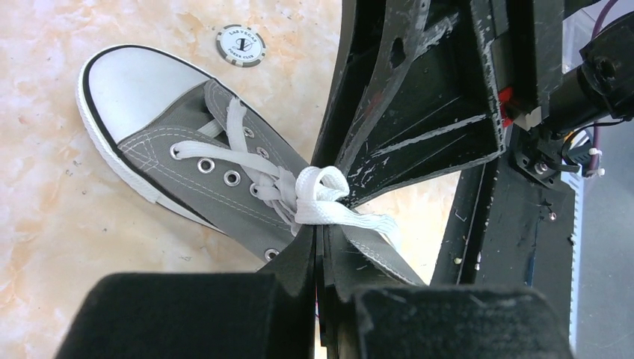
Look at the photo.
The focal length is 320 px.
- Do the jaws appear to the left of the round token? Return a boolean.
- false
- For the shoe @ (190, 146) to reach the round token, which depth direction relative to the camera is needed: farther or closer?
- farther
- The direction from the shoe to the round token in the image: down or up?
- up
- To be centred horizontally in the shot, must the shoe move to the right or to the left?
- right
